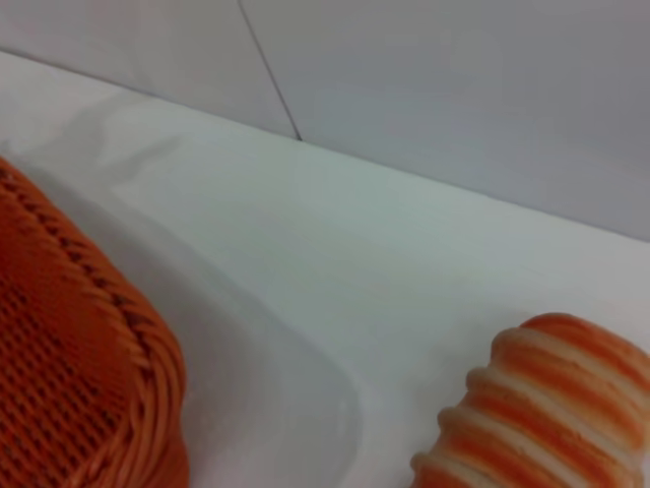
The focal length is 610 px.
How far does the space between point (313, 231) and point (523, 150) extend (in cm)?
11.5

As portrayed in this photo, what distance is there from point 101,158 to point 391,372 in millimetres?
272

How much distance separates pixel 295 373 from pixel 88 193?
0.212m

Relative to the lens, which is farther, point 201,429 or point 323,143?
point 323,143

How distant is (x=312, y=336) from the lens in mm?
285

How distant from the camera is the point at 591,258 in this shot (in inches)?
10.54

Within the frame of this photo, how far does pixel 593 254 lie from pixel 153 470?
0.196 metres

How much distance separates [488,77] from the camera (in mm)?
244

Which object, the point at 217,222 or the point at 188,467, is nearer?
the point at 188,467

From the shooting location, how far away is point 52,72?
20.75 inches

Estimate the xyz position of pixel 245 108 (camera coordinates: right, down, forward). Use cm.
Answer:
(-5.4, -8.6, 38.7)

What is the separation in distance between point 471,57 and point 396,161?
3.73 inches

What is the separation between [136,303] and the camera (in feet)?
0.676

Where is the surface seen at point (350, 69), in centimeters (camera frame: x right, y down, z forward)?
(0.9, -8.3, 29.2)

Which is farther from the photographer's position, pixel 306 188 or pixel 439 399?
pixel 306 188

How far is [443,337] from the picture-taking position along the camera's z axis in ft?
0.870

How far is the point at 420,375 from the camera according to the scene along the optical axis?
0.258 metres

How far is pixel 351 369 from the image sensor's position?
0.268m

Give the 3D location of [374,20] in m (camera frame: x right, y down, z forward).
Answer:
(0.018, -0.094, 0.258)

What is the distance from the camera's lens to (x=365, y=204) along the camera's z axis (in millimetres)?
327

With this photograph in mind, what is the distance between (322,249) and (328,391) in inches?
3.14
